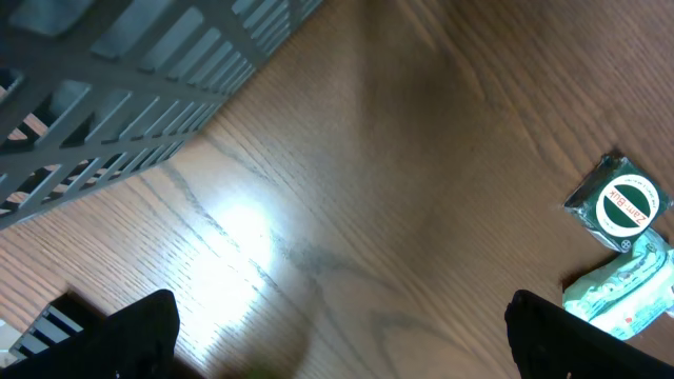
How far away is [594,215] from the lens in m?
0.298

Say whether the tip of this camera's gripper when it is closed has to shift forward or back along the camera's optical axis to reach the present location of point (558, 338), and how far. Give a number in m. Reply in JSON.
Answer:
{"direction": "back", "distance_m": 0.022}

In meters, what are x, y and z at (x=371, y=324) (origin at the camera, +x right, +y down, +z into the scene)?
(0.030, 0.129, 0.328)

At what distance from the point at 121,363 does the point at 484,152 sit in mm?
304

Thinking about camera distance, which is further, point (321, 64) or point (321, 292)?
point (321, 292)

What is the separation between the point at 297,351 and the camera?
329 mm

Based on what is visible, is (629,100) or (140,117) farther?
(629,100)

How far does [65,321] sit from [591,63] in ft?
1.696

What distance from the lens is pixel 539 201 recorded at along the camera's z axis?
12.54 inches

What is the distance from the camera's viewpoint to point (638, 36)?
0.300m

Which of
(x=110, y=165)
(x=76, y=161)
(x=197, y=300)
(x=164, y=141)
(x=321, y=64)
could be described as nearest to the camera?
(x=76, y=161)

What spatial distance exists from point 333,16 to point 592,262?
33.5 centimetres

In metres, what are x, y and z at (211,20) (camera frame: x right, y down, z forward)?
(-0.049, -0.064, 0.129)

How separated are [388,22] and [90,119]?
0.240 m

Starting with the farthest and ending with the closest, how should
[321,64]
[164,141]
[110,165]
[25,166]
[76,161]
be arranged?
[321,64], [164,141], [110,165], [76,161], [25,166]

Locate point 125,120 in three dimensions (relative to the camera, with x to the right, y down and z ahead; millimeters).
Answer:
(-94, -31, 149)

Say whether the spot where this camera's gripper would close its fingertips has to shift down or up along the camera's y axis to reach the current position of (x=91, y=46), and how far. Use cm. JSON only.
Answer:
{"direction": "up", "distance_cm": 7.1}

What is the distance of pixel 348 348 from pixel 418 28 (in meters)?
0.300

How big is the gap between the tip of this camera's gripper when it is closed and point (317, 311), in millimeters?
243

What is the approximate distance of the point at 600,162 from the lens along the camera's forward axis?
31.5 centimetres

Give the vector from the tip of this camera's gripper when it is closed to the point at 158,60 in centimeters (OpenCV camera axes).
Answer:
(-6.5, -8.1, 2.9)

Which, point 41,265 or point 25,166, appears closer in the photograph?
point 25,166

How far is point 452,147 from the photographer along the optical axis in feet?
1.007

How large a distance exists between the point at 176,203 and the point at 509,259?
12.30 inches

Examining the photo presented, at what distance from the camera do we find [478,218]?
31.8 cm

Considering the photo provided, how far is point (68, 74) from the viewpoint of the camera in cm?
9.2

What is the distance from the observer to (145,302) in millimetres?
83
